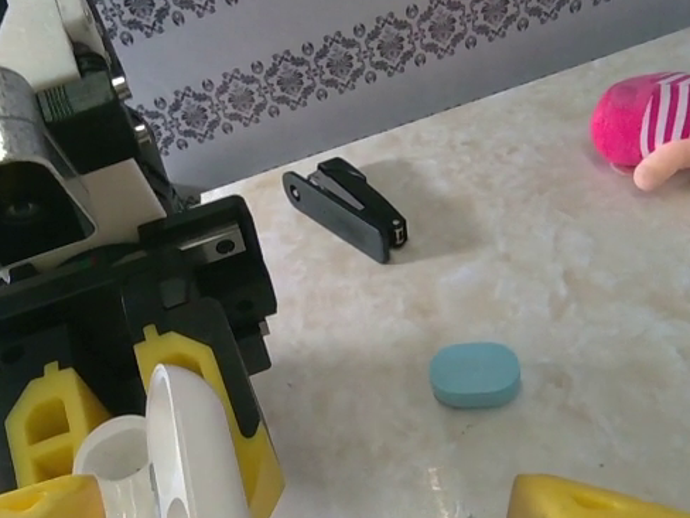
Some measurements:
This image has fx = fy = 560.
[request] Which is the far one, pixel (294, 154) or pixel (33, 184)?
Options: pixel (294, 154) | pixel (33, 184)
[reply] pixel (294, 154)
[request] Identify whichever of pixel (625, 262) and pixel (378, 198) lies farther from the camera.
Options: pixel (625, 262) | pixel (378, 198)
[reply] pixel (378, 198)
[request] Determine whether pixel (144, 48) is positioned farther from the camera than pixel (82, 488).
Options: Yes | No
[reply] Yes
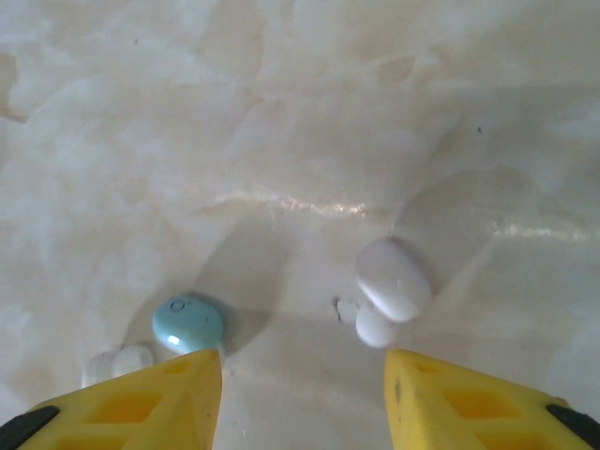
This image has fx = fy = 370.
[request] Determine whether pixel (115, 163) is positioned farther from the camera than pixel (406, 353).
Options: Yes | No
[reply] Yes
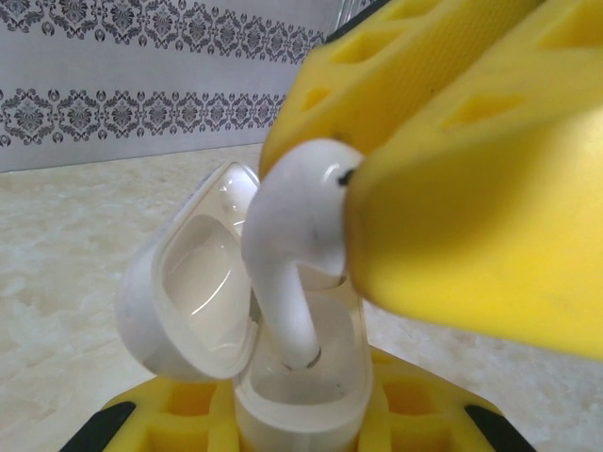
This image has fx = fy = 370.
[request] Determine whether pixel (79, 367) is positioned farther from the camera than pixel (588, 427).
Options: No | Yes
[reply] No
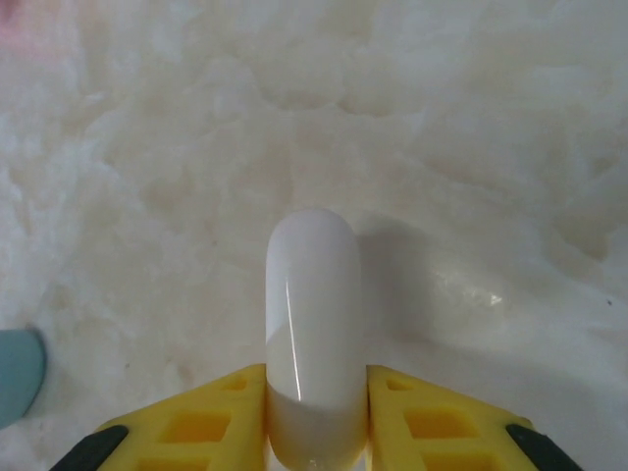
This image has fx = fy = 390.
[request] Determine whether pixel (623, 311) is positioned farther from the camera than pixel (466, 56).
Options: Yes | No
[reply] No
